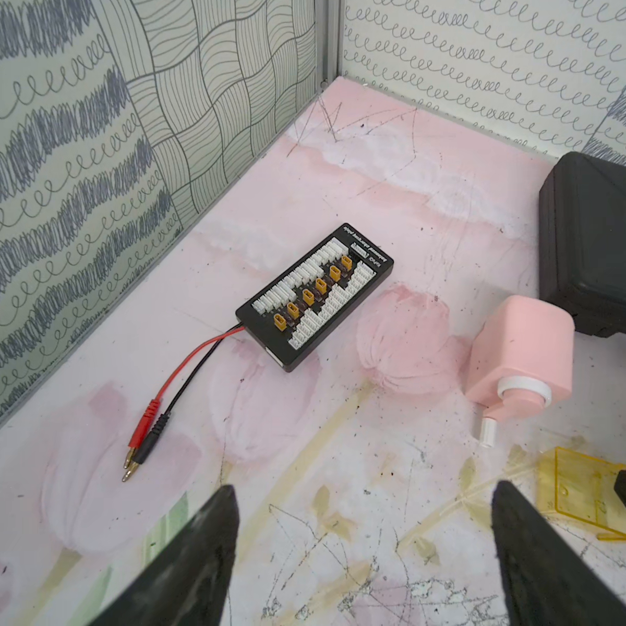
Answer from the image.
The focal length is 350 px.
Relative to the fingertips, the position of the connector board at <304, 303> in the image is higher.
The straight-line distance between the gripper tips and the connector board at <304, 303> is 231 millimetres.
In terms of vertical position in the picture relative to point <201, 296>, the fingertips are further down.
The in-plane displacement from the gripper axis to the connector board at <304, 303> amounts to 54 millimetres to the left and 53 millimetres down.
